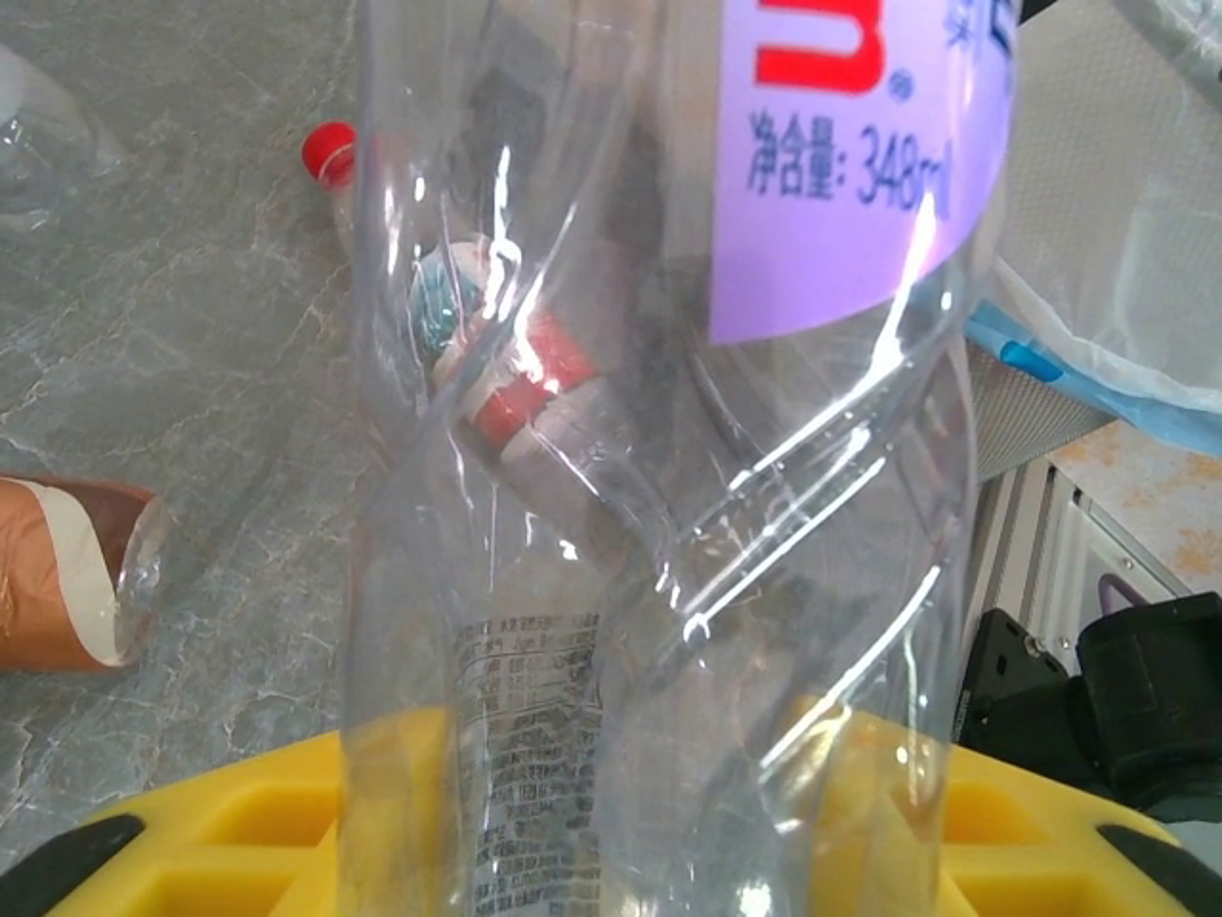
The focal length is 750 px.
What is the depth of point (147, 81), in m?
0.40
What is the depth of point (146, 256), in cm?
34.2
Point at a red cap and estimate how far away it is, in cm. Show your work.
Location: (329, 151)
Edge pixels: (329, 123), (329, 186)
Apparent size = 186 - 123 = 63 px
Physical size ≈ 3.1 cm
Distance = focal length × physical size / apparent size = 750 × 3.1 / 63 = 36.9 cm
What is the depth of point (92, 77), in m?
0.38
